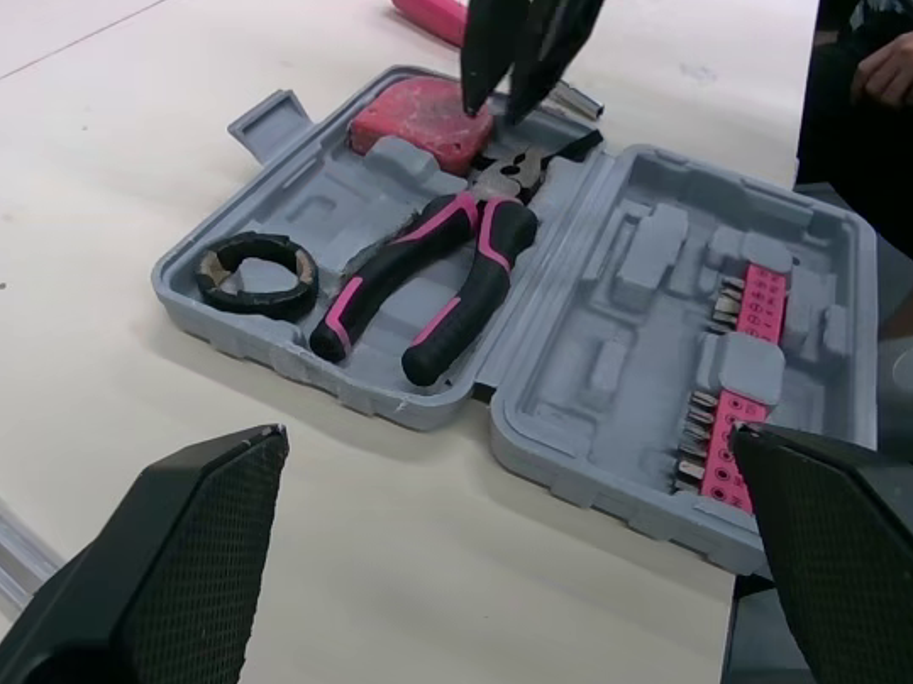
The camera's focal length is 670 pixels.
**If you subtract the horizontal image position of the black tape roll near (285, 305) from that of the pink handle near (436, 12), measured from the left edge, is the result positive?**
yes

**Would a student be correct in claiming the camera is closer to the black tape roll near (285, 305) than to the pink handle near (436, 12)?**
yes

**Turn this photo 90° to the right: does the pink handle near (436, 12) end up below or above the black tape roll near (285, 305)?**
below

